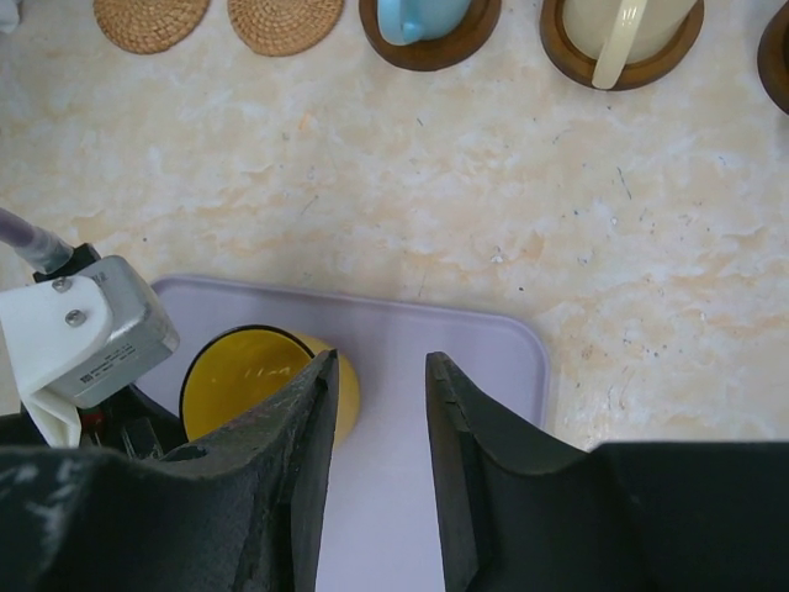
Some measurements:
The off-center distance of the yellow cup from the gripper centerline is 9 cm left.
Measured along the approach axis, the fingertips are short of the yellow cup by 9 cm.
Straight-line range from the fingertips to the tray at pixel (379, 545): 23 cm.
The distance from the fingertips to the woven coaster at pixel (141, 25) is 42 cm.
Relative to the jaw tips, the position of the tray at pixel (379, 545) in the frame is lower.
